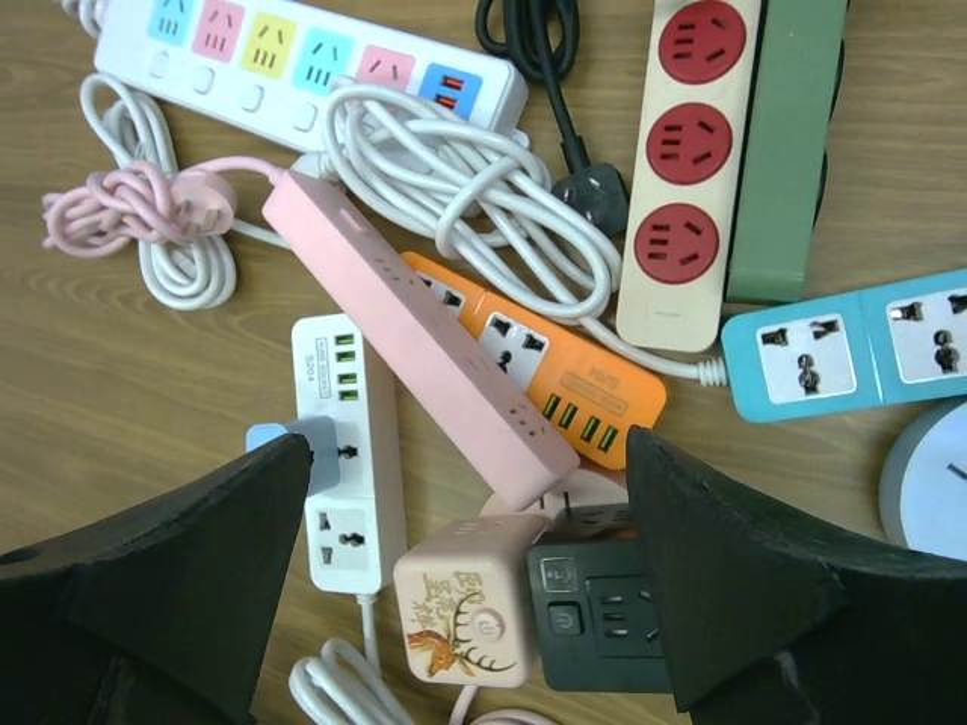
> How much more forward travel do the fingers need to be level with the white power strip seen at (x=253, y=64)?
281 mm.
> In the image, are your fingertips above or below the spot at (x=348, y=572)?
Above.
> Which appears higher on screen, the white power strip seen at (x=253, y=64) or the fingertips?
The white power strip seen at (x=253, y=64).
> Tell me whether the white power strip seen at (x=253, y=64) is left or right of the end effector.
Left.
